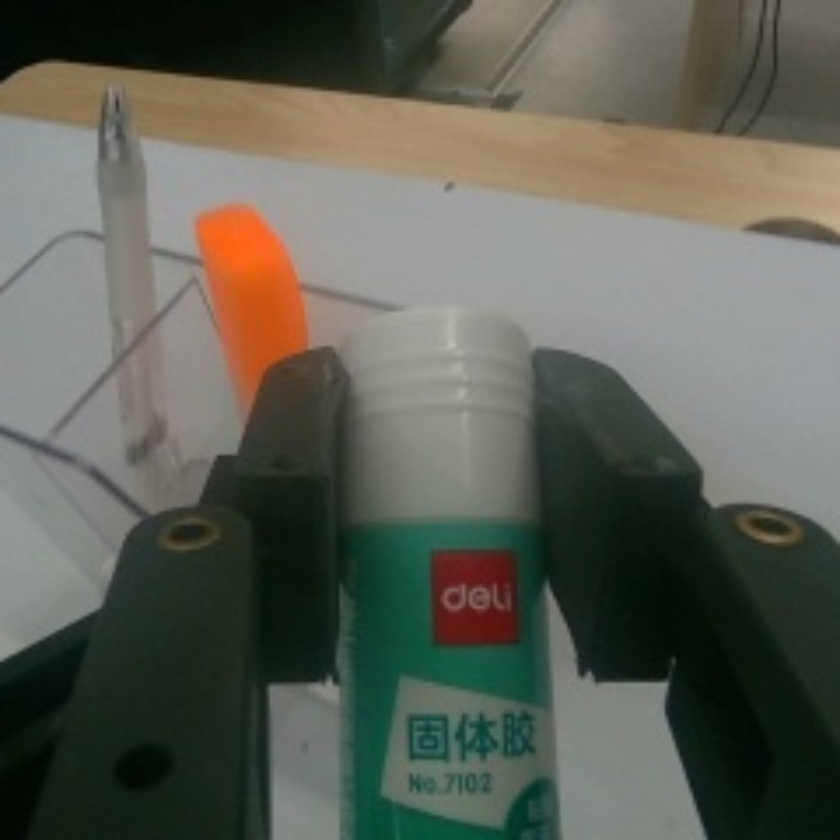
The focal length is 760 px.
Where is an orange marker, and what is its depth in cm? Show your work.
Position in the image: (243, 253)
Opposite edges: (214, 313), (299, 294)
Span in the image = sqrt((299 - 214)^2 + (313 - 294)^2) = 87 px
True span: about 1.9 cm
Depth = focal length * true span / span in the image = 760 * 1.9 / 87 = 16.6 cm
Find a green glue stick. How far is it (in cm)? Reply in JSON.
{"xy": [446, 670], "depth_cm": 8.3}
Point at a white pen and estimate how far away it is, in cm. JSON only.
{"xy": [120, 162], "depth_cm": 17.6}
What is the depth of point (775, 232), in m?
0.34
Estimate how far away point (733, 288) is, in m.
0.29
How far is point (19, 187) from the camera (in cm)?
42.6
